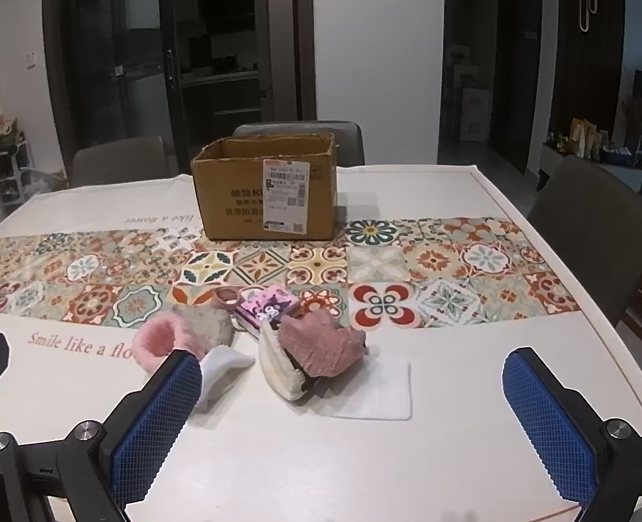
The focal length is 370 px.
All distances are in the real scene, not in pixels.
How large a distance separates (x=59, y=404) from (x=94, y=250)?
382 millimetres

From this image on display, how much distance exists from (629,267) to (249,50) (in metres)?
3.824

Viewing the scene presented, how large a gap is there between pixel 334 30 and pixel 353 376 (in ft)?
4.922

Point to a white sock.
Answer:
(222, 373)

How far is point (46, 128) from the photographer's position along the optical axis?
161.5 centimetres

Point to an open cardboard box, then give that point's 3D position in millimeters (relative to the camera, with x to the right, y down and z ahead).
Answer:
(266, 191), at (-87, -109, 571)

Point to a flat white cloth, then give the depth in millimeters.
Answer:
[379,393], 358 millimeters

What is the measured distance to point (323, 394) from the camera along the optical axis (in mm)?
363

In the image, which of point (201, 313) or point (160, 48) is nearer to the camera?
point (201, 313)

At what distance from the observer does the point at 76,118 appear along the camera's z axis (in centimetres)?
171.2

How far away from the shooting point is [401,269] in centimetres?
53.8

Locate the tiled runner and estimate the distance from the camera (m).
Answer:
(406, 263), 0.547 m

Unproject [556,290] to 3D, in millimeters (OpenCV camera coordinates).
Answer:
(346, 48, 461)

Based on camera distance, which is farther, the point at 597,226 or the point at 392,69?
the point at 392,69

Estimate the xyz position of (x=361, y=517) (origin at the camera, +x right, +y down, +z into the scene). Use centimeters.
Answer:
(2.9, 21.5, 25.0)

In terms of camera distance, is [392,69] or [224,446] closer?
[224,446]

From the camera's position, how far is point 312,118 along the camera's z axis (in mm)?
1611

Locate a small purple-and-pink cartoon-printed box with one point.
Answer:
(266,305)

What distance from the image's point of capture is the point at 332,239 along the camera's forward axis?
620mm

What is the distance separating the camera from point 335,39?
4.576ft

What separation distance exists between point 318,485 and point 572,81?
2889 millimetres

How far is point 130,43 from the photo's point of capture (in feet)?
4.895
